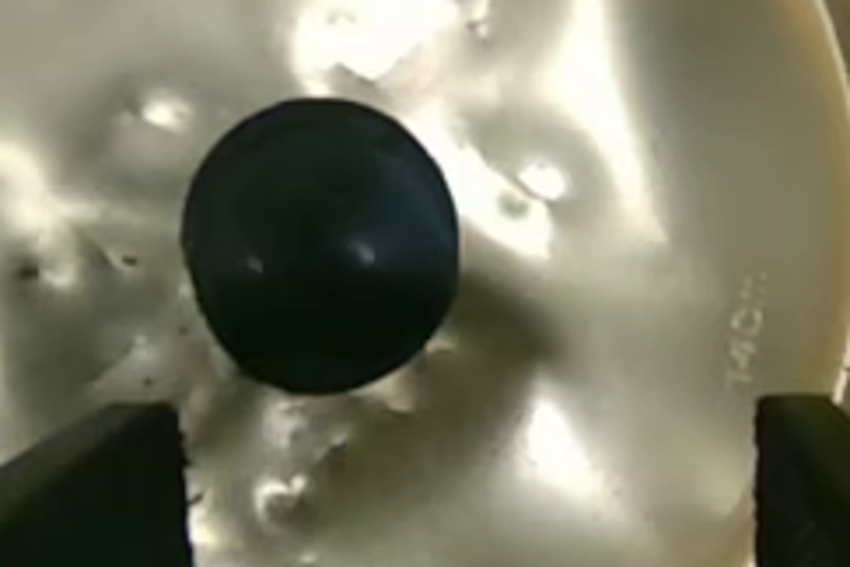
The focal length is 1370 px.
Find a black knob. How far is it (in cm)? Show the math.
Position in the image: (323, 218)
Opposite edges: (275, 105), (368, 384)
Size in the image = sqrt((368 - 275)^2 + (384 - 105)^2) = 294 px
Actual size: about 2.9 cm
Distance = focal length * actual size / size in the image = 1370 * 2.9 / 294 = 13.5 cm
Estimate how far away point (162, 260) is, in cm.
13.9
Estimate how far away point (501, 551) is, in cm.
15.1
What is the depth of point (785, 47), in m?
0.163
